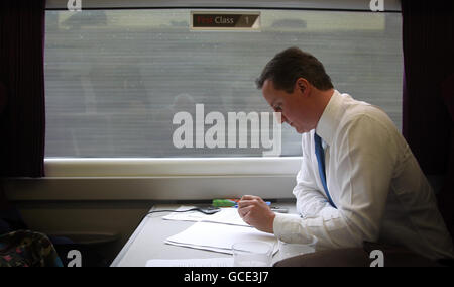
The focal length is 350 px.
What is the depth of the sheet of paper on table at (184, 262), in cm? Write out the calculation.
Edges: (146, 262), (234, 261)
True size ~ 26.1 cm
Apparent size = sqrt((234 - 146)**2 + (262 - 261)**2) = 88 px
Depth = focal length * true size / apparent size = 350 * 26.1 / 88 = 103.8 cm
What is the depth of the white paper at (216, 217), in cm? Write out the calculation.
Edges: (162, 217), (247, 224)
True size ~ 38.1 cm
Apparent size = sqrt((247 - 162)**2 + (224 - 217)**2) = 85 px
Depth = focal length * true size / apparent size = 350 * 38.1 / 85 = 156.9 cm
